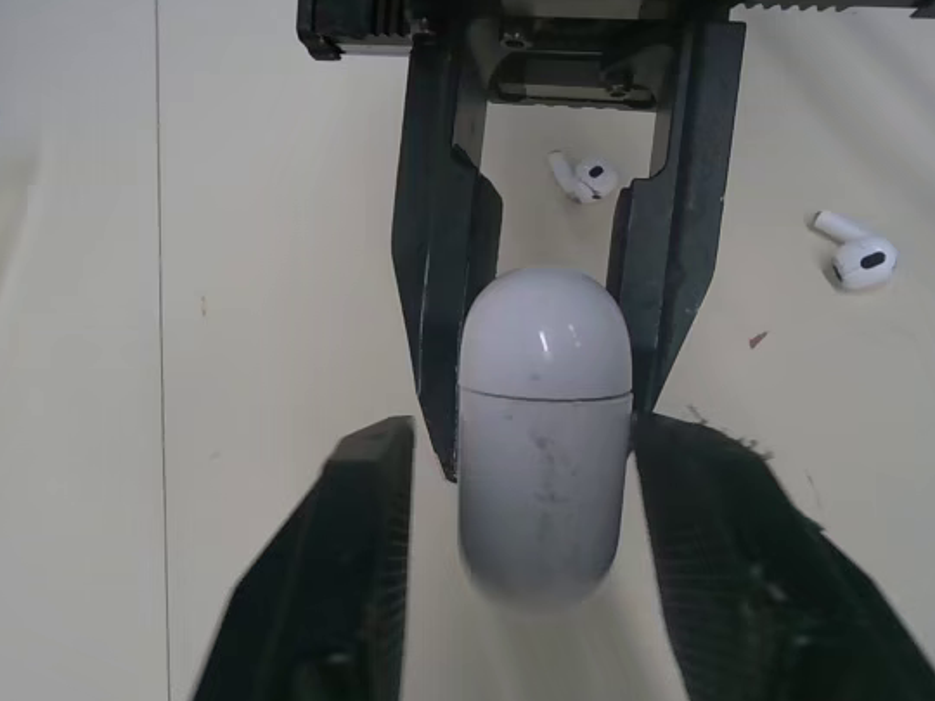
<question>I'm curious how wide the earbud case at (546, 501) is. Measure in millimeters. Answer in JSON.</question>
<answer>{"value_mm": 23}</answer>
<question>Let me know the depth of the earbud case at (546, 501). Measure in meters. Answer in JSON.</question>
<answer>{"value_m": 0.084}</answer>
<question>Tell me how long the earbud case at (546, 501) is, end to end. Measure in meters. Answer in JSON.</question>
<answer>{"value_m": 0.044}</answer>
